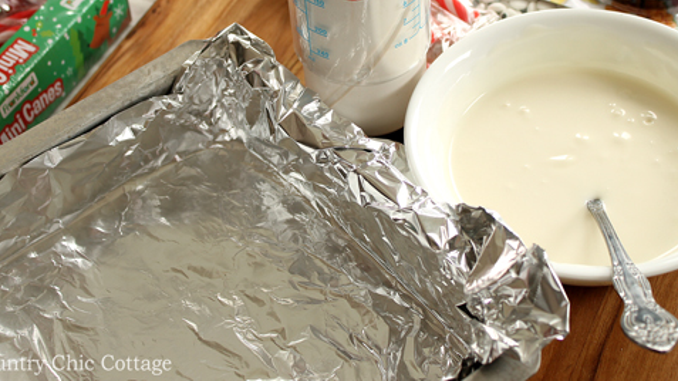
Of the metal spoon at (636, 293) and the melted white chocolate at (586, 162), the shallower in depth is the metal spoon.
From the lens, pixel (535, 66) is about 64.2 cm away.
Between the melted white chocolate at (586, 162) and pixel (117, 108), the distance is 27.9 cm.
The depth of pixel (452, 215) is 54.2 cm.
The camera is separated from pixel (117, 108) by 62.3 cm.
Straight-line distance, the metal spoon at (636, 293) to pixel (452, 215): 9.9 cm.
The distance between the lens and pixel (267, 215) is 62.9 cm.
